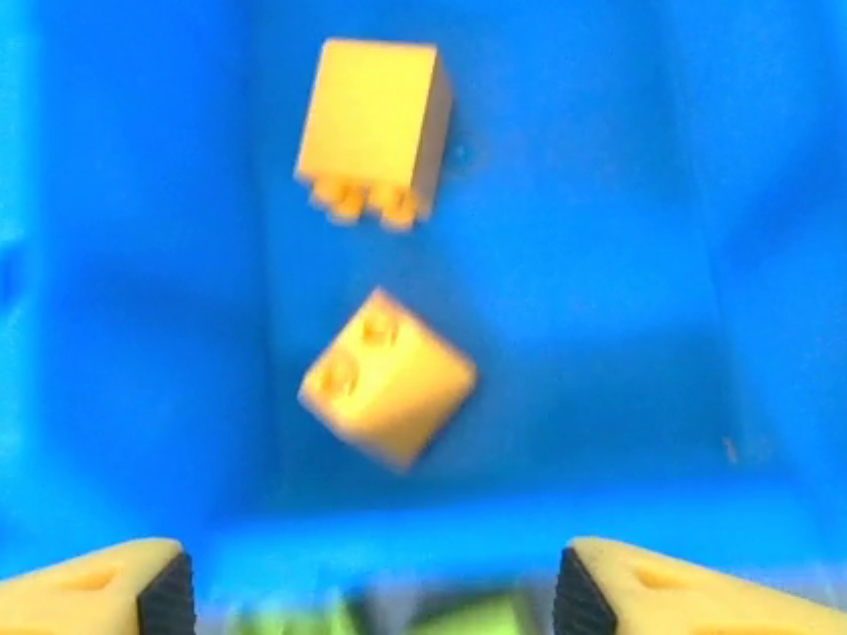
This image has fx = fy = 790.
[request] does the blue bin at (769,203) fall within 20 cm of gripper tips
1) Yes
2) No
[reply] 1) Yes
